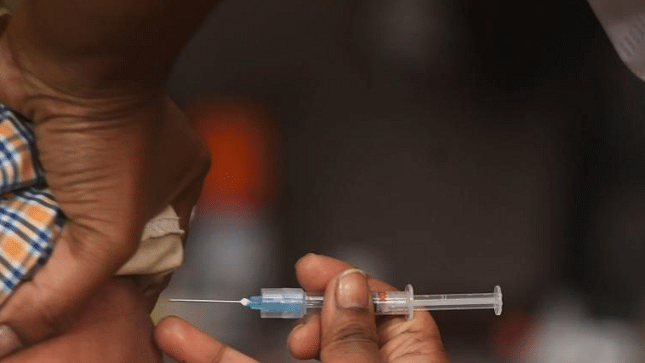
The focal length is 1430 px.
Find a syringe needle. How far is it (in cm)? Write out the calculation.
Position in the image: (206, 301)
Edge pixels: (169, 299), (242, 302)
Size in the image = sqrt((242 - 169)^2 + (302 - 299)^2) = 73 px
Actual size: about 2.5 cm
Distance from the camera = focal length * actual size / size in the image = 1430 * 2.5 / 73 = 49.0 cm
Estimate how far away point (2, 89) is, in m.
0.42
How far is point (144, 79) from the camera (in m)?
0.42
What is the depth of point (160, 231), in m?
0.45
